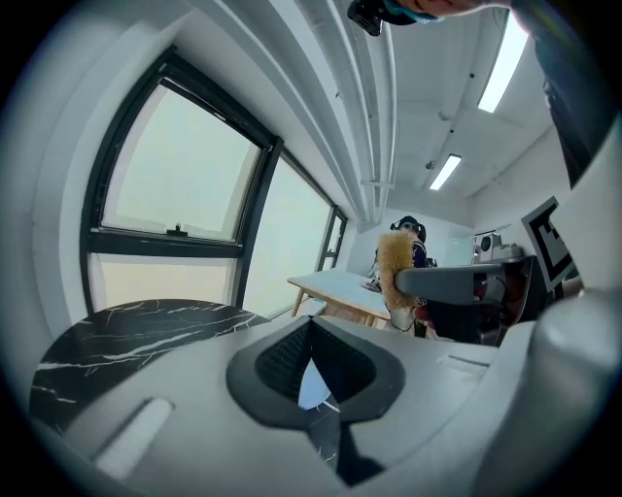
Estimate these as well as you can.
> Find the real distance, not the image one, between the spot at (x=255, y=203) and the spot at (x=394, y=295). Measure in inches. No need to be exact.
41in
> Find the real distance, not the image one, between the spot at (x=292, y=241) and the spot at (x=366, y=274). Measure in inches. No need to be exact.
98in
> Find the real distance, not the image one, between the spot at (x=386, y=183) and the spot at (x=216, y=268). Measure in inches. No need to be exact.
77in
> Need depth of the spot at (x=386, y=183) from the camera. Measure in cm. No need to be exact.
161cm
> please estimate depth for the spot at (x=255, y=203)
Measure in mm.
983mm
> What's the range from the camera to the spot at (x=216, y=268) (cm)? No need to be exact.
89cm
